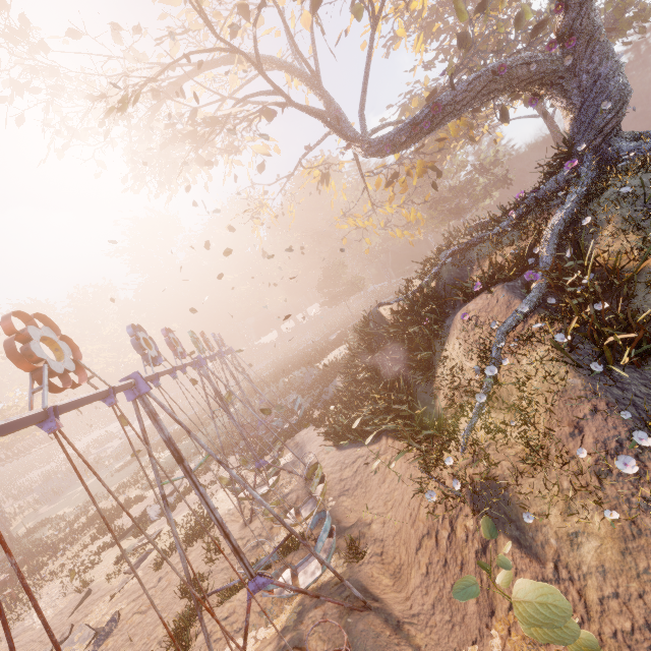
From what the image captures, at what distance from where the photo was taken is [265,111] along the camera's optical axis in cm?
1436

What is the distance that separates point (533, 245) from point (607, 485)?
7391 mm

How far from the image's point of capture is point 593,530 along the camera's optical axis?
5.16m

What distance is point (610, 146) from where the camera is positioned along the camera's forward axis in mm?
10609

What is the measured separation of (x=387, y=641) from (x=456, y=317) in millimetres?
8404

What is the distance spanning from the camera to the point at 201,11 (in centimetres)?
1015

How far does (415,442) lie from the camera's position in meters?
9.99

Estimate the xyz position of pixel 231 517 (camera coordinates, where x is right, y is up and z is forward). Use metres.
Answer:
(-3.90, -7.94, 13.48)

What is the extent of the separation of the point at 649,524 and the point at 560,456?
1.36m

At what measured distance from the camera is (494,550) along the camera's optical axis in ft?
19.4

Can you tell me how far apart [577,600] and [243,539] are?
385 inches

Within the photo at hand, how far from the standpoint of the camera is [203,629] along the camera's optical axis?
594 centimetres

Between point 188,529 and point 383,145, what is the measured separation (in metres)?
18.1

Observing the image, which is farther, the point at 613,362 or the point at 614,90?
the point at 614,90

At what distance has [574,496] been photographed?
18.3 feet

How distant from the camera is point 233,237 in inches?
2936

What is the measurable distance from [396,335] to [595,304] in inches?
273

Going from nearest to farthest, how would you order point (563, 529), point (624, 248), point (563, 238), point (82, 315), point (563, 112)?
point (563, 529)
point (624, 248)
point (563, 238)
point (563, 112)
point (82, 315)

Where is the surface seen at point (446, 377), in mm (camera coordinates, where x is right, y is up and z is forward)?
(3958, -1720, 10688)

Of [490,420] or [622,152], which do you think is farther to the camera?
[622,152]

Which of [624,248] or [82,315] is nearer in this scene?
[624,248]

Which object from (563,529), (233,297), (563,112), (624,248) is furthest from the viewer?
(233,297)

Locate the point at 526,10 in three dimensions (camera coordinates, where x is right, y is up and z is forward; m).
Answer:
(9.68, 15.17, 15.68)
